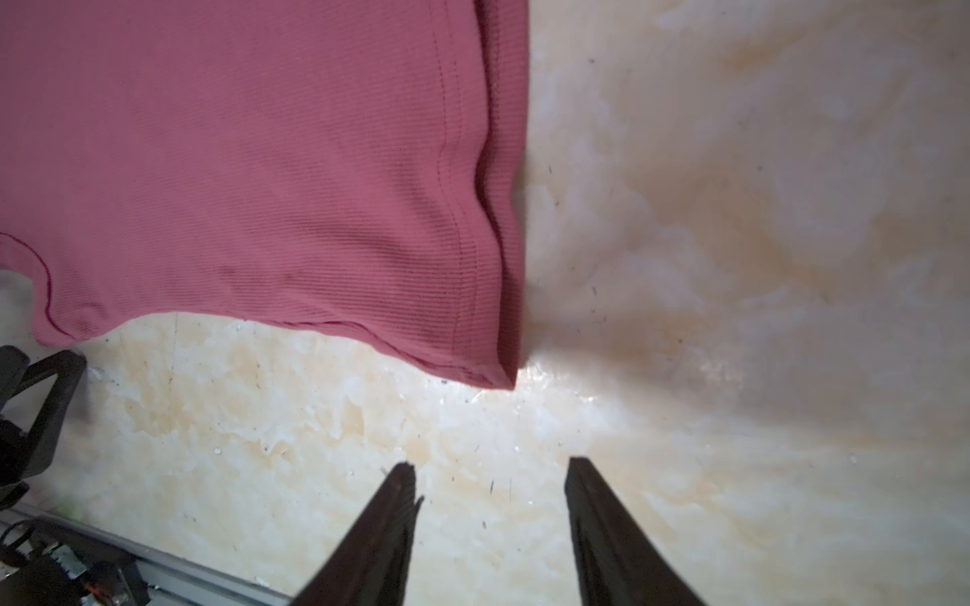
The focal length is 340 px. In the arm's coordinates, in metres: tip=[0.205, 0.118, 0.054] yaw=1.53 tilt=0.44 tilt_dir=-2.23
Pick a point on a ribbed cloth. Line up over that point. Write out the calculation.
Ribbed cloth: pixel (260, 160)
Where the gripper would land: (527, 406)
Error right in the image ≈ -0.115 m
Error up in the image ≈ 0.091 m
Image right, in the arm's axes = (cos(yaw), sin(yaw)) = (cos(1.53), sin(1.53)) = (0.041, 0.999)
Image up, in the arm's axes = (-sin(yaw), cos(yaw)) = (-0.999, 0.041)
Move = error right * image right + error up * image up = -0.115 * (0.041, 0.999) + 0.091 * (-0.999, 0.041) = (-0.096, -0.111) m
Goal = tip + move = (0.205, 0.118) + (-0.096, -0.111) = (0.109, 0.007) m
Distance to move = sqrt((-0.096)^2 + (-0.111)^2) = 0.147 m
Lined up before moving (within 0.02 m)? 0.147 >= 0.02, so no
